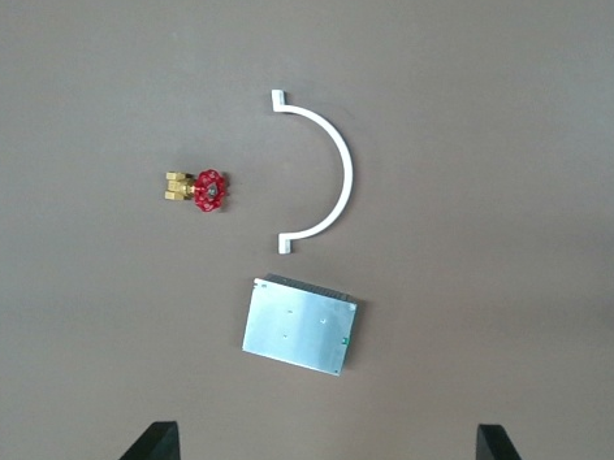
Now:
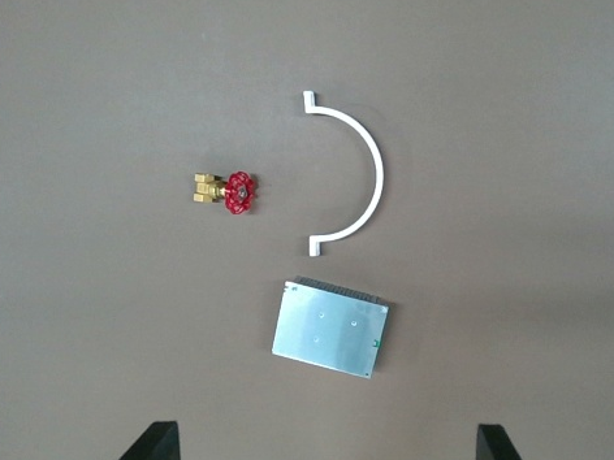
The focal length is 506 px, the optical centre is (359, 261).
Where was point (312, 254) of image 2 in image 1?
[282, 251]
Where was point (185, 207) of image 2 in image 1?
[157, 205]
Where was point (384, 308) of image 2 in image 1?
[352, 305]
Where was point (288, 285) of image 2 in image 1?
[257, 282]
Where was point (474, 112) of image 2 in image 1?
[441, 111]
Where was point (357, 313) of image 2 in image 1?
[326, 311]
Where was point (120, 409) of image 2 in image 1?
[94, 406]
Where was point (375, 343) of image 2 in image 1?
[344, 340]
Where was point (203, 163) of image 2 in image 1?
[175, 161]
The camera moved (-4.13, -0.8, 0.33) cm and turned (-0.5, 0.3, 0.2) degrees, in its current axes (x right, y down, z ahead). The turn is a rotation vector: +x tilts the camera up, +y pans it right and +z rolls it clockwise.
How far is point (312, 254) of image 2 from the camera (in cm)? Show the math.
Match in image 1: (282, 251)
Lens distortion: small
With the camera's turn undone = (282, 251) rotated by (0.5, -0.3, -0.2) degrees = (279, 247)
Shift in x = 279 - 312 = -33 px
Pixels from centre = 279 - 359 = -80 px
Depth = (focal length * move right - pixels from centre * move ahead) / shift = (506 * (-4.13) - (-80) * 0.33) / (-33) = (-2089.78 - (-26.4)) / (-33) = -2063.38 / (-33) = 62.5 cm
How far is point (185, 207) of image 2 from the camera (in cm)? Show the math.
Match in image 1: (157, 205)
Lens distortion: small
With the camera's turn undone = (157, 205) rotated by (0.5, -0.3, -0.2) degrees = (154, 201)
Shift in x = 154 - 185 = -31 px
Pixels from centre = 154 - 359 = -205 px
Depth = (focal length * move right - pixels from centre * move ahead) / shift = (506 * (-4.13) - (-205) * 0.33) / (-31) = (-2089.78 - (-67.65)) / (-31) = -2022.13 / (-31) = 65.2 cm
